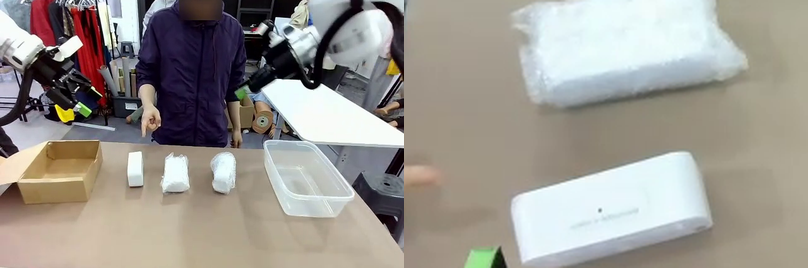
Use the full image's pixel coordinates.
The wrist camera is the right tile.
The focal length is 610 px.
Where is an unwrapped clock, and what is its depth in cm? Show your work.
Location: (612, 211)
Edges: (514, 239), (704, 187)
Size in the image = sqrt((704 - 514)^2 + (239 - 187)^2) = 197 px
True size: about 13.6 cm
Depth = focal length * true size / size in the image = 610 * 13.6 / 197 = 42.1 cm
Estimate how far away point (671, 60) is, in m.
0.460
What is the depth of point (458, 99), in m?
0.536
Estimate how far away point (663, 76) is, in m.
0.474
